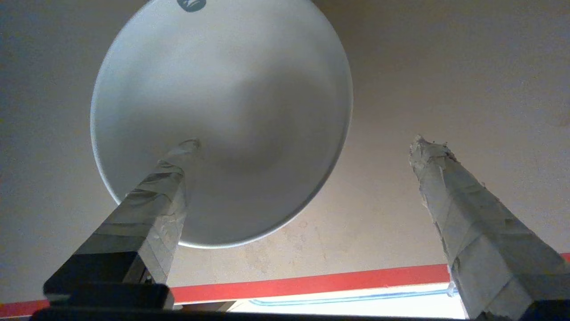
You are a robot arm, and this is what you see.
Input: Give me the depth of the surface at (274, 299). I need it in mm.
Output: 165mm
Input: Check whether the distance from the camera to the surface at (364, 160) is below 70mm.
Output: no
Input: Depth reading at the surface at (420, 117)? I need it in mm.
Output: 155mm
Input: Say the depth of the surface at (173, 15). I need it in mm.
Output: 135mm
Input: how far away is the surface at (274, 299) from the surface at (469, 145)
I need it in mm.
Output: 136mm
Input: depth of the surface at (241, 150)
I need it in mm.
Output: 163mm
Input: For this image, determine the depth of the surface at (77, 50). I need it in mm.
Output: 208mm
